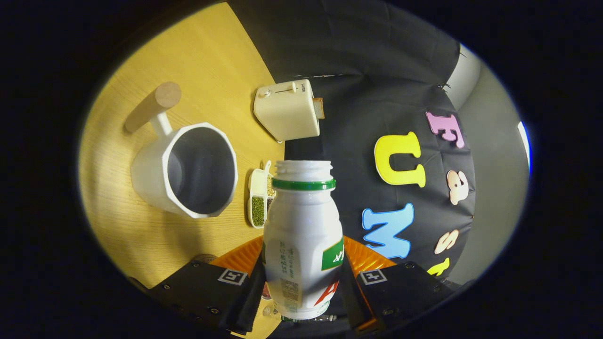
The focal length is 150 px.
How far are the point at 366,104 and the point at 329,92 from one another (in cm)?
24.0

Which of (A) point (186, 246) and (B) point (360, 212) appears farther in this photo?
(B) point (360, 212)

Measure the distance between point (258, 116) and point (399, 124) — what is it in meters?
0.74

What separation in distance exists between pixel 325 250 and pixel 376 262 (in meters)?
0.04

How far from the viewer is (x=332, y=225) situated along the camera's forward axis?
0.09 metres

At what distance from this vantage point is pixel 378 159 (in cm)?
67.7

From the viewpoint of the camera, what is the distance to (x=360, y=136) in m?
0.71

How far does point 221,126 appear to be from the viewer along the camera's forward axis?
9.93 inches

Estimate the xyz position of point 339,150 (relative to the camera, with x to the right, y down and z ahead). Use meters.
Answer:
(0.165, -0.135, 0.709)

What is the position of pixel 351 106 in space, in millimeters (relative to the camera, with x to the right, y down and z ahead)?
(262, -441, 752)

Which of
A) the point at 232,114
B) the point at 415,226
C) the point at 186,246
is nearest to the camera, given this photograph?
the point at 186,246

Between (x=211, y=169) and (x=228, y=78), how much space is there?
28.6 cm

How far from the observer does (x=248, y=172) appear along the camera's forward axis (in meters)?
0.34

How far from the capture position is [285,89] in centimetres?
35.6

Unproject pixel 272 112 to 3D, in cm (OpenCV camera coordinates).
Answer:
(-8.1, -18.8, 36.3)

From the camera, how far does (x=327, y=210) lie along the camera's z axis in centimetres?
8.8

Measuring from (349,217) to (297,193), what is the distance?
2.071 ft

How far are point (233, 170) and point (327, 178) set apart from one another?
0.262ft

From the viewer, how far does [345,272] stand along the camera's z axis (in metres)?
0.08

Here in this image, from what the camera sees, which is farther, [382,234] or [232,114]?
[382,234]

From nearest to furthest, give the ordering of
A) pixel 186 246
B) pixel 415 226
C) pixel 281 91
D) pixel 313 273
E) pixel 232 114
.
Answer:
pixel 313 273, pixel 186 246, pixel 232 114, pixel 281 91, pixel 415 226

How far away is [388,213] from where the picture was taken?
0.62 meters

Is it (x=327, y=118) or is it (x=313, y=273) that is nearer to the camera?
(x=313, y=273)
